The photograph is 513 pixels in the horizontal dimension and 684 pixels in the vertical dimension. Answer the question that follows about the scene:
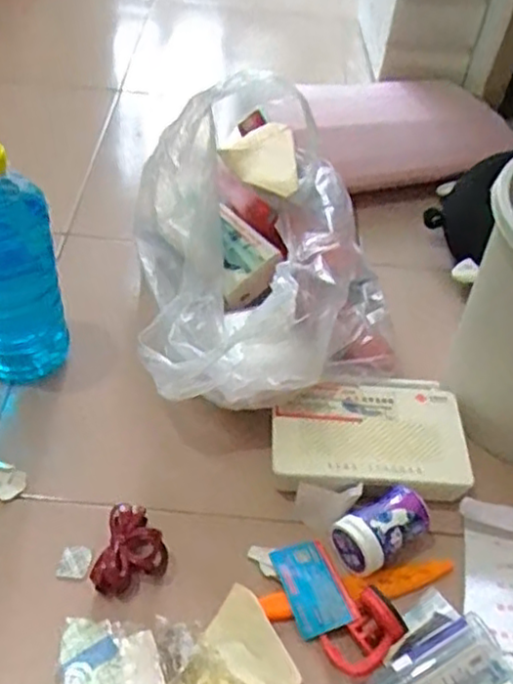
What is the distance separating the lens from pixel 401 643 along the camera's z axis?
0.567 m

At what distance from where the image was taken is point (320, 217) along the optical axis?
32.33 inches

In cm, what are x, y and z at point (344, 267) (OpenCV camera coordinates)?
(9.8, -8.3, 78.5)

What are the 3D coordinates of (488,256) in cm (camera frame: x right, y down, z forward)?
(22.2, -8.2, 67.7)

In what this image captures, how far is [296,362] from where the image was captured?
70.7cm

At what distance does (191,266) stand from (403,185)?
42.4 cm

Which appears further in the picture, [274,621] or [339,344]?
[339,344]

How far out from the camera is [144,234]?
0.797 m

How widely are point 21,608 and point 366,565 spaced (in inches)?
11.80

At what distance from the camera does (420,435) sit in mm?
689

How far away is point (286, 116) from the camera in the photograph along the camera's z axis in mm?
1006

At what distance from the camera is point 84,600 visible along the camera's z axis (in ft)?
1.989

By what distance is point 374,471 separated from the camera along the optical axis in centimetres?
67.1

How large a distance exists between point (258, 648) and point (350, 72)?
44.97 inches

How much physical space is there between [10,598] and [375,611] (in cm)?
31.4

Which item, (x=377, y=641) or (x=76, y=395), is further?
(x=76, y=395)

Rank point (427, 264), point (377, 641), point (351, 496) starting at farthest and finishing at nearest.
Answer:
point (427, 264)
point (351, 496)
point (377, 641)

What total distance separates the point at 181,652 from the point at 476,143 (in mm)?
858

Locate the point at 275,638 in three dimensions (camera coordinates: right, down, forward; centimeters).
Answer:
(1.5, 24.5, 57.7)

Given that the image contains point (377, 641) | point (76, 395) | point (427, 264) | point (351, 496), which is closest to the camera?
point (377, 641)

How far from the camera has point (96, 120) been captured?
52.61 inches

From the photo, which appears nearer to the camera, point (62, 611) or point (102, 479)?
point (62, 611)

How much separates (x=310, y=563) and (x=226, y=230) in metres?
0.398
